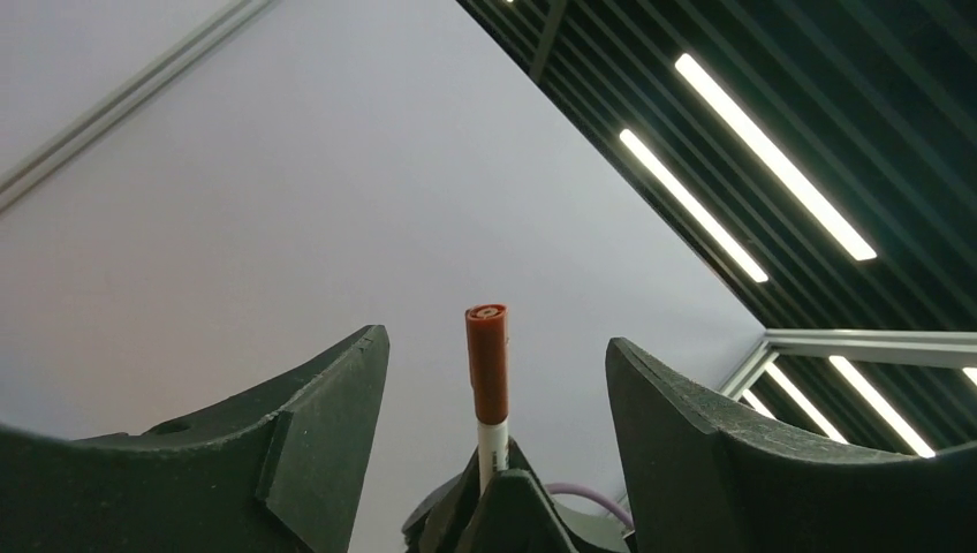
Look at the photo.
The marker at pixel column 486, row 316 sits 15 mm from the gripper's fingertips.
